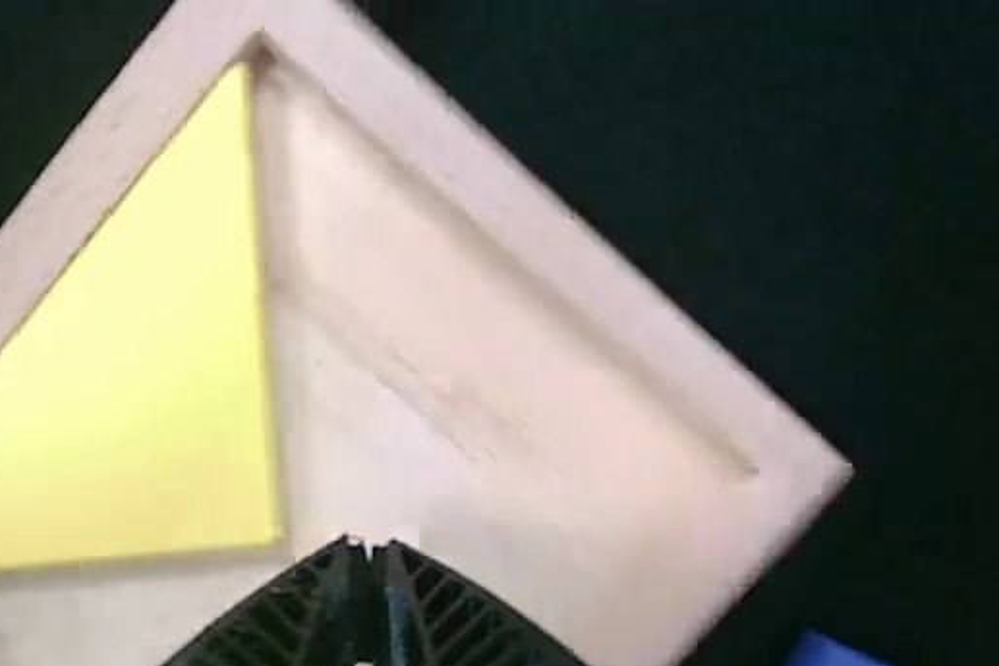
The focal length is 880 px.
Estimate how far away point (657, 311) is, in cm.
13.8
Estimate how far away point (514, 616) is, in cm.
11.1
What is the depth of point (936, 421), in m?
0.15
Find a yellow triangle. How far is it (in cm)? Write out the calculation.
Pixel: (113, 435)
Edge pixels: (29, 318), (280, 518)
Size in pixels = √((280 − 29)² + (518 − 318)²) = 321 px
True size ≈ 4.9 cm
Depth = focal length × true size ÷ size in pixels = 880 × 4.9 ÷ 321 = 13.4 cm
